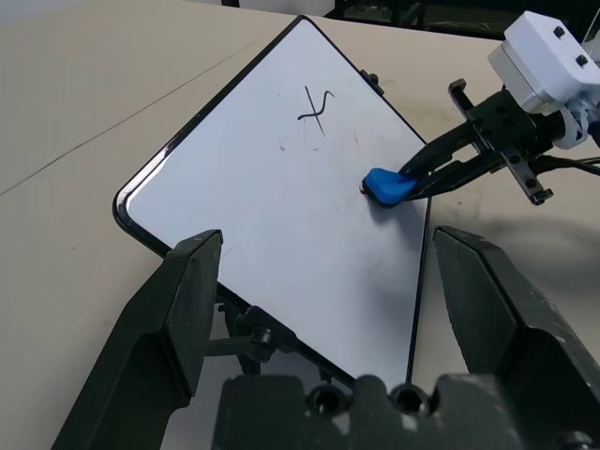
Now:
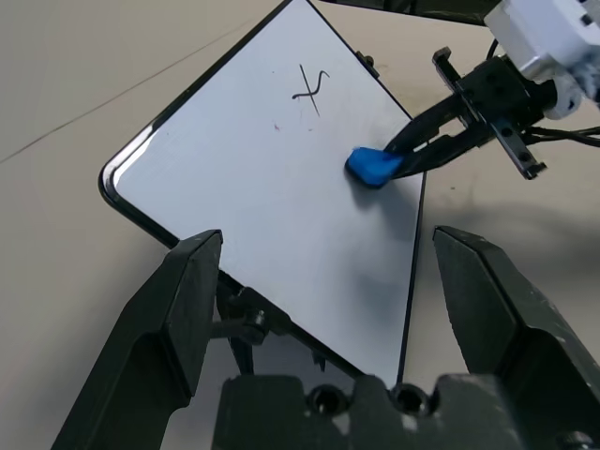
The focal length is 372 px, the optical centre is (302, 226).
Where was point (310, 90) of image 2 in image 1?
[315, 110]
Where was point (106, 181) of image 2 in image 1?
[119, 206]
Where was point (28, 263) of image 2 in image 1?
[46, 282]
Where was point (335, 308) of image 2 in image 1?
[341, 325]
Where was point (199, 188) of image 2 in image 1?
[207, 210]
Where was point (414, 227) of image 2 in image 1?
[421, 242]
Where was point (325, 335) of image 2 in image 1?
[332, 352]
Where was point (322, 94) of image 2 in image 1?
[327, 113]
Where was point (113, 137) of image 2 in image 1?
[127, 157]
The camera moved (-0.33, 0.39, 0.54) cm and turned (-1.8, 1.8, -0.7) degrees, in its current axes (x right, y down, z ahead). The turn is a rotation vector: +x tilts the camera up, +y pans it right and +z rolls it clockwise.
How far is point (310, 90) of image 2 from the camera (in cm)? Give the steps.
Same point in image 1: (315, 110)
Lens distortion: small
Corrected for the turn = (315, 110) rotated by (1.8, -1.8, 0.7) degrees = (305, 97)
Disparity in y = 97 - 90 = 7 px, too small to triangulate
Depth ~ 28.2 cm
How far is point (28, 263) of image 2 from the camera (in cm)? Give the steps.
Same point in image 1: (46, 282)
Lens distortion: small
Corrected for the turn = (46, 282) rotated by (1.8, -1.8, 0.7) degrees = (29, 268)
Disparity in y = 268 - 263 = 5 px, too small to triangulate
Depth ~ 26.8 cm
